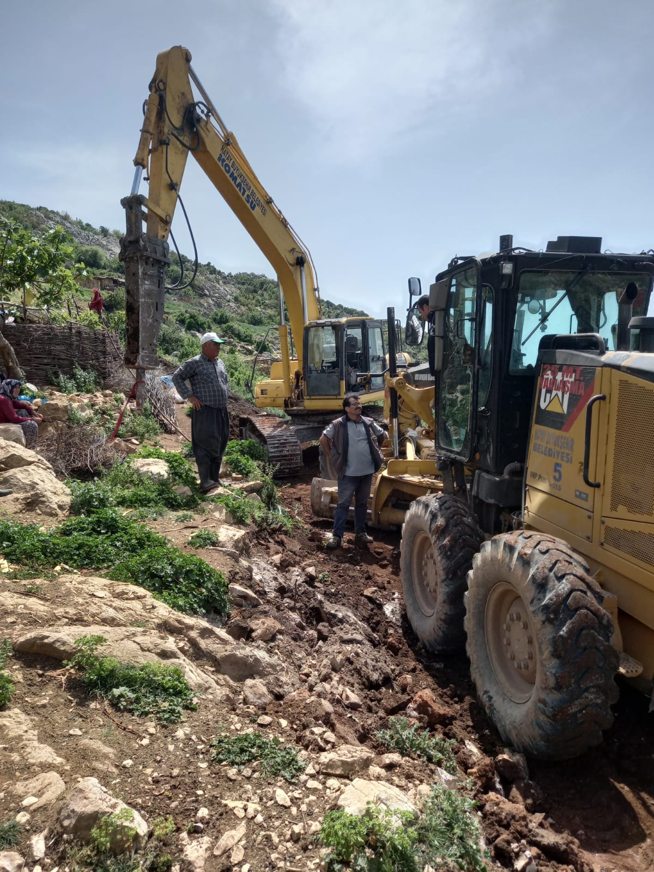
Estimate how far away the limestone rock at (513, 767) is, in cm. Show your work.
Edges: (494, 765), (527, 766)
True size: about 17.1 cm
Size in pixels = sqrt((527 - 494)^2 + (766 - 765)^2) = 33 px
Focal length: about 610 px
Distance from the camera = focal length * true size / size in pixels = 610 * 17.1 / 33 = 316.1 cm
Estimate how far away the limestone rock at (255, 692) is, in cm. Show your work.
Edges: (258, 678), (258, 708)
True size: about 17.2 cm
Size in pixels = 708 - 678 = 30 px
Distance from the camera = focal length * true size / size in pixels = 610 * 17.2 / 30 = 349.7 cm
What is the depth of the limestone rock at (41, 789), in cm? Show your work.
Edges: (12, 794), (59, 775)
True size: about 19.5 cm
Size in pixels = sqrt((59 - 12)^2 + (794 - 775)^2) = 51 px
Distance from the camera = focal length * true size / size in pixels = 610 * 19.5 / 51 = 233.2 cm
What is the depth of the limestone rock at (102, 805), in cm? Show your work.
Edges: (69, 791), (140, 848)
True size: about 32.9 cm
Size in pixels = sqrt((140 - 69)^2 + (848 - 791)^2) = 91 px
Distance from the camera = focal length * true size / size in pixels = 610 * 32.9 / 91 = 220.5 cm
